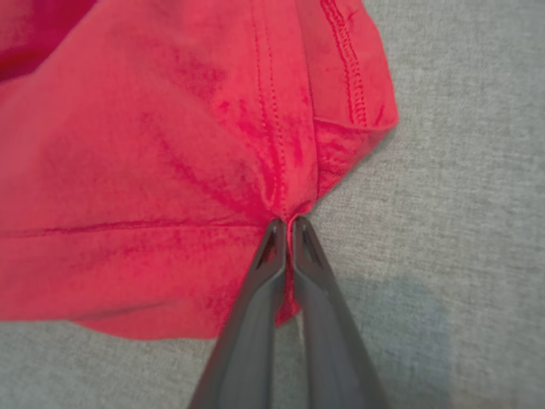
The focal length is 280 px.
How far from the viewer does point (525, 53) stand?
100 mm

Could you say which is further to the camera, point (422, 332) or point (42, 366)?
point (42, 366)

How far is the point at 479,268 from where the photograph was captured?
3.22 inches

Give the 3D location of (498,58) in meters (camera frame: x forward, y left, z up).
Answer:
(0.102, -0.087, 0.056)

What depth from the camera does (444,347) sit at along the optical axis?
7.8 centimetres

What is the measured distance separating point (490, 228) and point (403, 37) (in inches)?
3.32

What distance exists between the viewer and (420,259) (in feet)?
0.283

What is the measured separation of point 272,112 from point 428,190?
59 millimetres

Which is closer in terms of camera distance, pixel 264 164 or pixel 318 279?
pixel 318 279

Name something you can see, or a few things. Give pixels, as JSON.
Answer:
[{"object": "red cloth", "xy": [142, 171]}]

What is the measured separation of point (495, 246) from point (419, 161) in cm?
3.5

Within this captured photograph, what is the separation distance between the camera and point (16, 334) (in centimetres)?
11.4

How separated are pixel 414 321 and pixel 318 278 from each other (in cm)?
3.6

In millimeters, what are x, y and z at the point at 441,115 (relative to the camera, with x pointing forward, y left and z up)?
(99, -61, 32)

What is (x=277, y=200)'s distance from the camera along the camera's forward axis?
0.096 m

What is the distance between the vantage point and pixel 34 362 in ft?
0.356

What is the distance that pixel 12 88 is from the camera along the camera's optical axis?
0.115m

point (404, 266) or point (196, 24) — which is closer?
point (404, 266)
